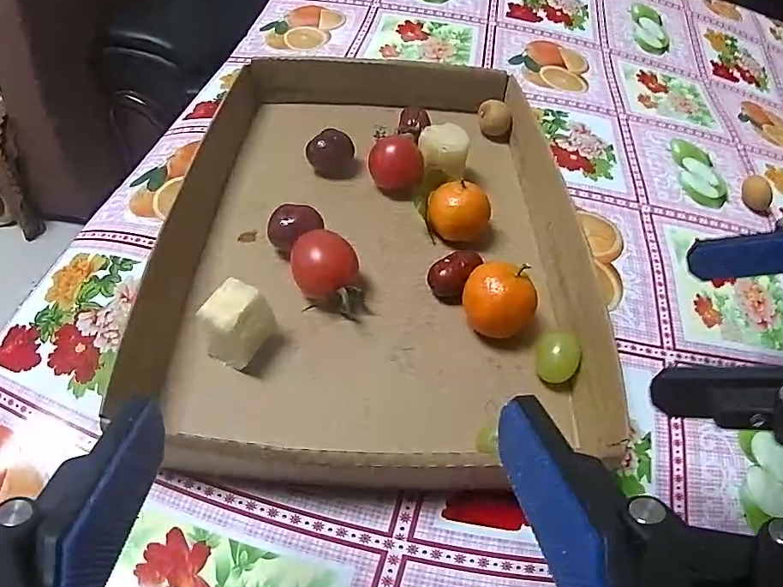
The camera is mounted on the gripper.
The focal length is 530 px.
Question: Held up at the same distance, which would hide a smaller area of the wall behind it, the orange at (496, 298) or the cardboard tray at (387, 398)?
Answer: The orange

Question: In a top-to-bottom list of what's in the photo, would the tomato at (397, 163) be placed after the orange at (496, 298)?
Answer: No

Question: If you moved each item into the custom-cut foam slot meant for the other, which would refuse to go in, the tomato at (397, 163) or the cardboard tray at (387, 398)?
Answer: The cardboard tray

